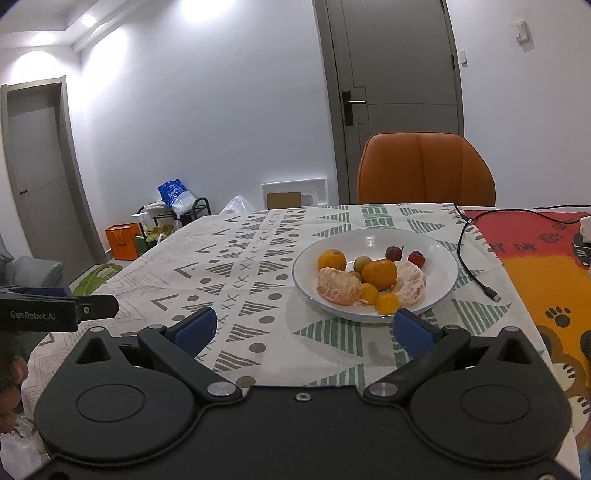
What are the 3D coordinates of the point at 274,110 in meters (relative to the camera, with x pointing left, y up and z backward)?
(0.198, 0.916, -1.732)

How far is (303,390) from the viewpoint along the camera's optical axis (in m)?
0.057

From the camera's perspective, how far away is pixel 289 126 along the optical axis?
1.767m

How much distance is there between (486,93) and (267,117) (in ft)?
4.661

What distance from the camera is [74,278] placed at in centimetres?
210.9

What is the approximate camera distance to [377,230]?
427 millimetres

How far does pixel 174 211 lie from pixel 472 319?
2.170 metres

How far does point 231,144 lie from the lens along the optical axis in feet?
6.203

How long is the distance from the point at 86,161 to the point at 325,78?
2450 mm

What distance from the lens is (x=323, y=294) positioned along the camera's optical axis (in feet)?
1.096

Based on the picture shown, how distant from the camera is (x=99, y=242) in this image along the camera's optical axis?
2.347 metres

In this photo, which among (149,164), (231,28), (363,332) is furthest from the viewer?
(149,164)

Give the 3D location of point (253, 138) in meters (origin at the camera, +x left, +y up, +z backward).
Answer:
(0.352, 0.750, -1.843)

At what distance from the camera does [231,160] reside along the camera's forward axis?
1.943 metres

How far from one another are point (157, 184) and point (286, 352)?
7.673ft

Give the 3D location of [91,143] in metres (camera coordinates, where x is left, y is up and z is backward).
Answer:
(2.191, 1.039, -2.075)

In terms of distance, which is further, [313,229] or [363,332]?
[313,229]

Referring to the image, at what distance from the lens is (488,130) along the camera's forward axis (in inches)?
46.93

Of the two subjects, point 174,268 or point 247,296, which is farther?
point 174,268

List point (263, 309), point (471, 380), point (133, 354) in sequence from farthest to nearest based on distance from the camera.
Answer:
point (263, 309) > point (133, 354) > point (471, 380)

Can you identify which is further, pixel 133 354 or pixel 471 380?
pixel 133 354

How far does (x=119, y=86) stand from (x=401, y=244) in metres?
2.695

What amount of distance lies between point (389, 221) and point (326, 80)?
4.809ft
